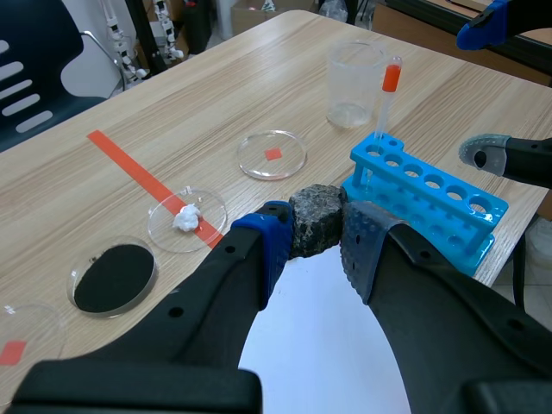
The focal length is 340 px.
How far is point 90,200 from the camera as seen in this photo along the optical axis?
0.413 m

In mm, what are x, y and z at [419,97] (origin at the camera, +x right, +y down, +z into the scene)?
(217, -180, 520)

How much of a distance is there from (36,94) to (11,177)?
655 mm

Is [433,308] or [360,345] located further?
[360,345]

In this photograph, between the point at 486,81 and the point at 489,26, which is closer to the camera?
the point at 489,26

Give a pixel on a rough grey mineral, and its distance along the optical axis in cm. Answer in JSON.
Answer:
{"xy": [318, 218], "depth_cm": 14.0}

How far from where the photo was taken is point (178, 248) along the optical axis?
36.2 cm

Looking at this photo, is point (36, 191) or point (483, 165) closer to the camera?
point (483, 165)

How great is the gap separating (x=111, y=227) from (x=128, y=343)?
1.172 feet

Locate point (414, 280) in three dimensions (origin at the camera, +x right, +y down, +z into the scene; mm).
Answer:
(39, 19, 96)

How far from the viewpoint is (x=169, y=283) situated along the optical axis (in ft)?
1.111

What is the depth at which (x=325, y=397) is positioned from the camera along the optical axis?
0.269 metres

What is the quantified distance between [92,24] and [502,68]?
1594mm

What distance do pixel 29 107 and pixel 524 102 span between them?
1.158m

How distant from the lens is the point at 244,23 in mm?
1904

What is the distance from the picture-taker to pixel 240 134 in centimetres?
48.0

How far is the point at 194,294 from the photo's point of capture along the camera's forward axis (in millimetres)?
82

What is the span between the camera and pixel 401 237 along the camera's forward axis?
4.18 inches
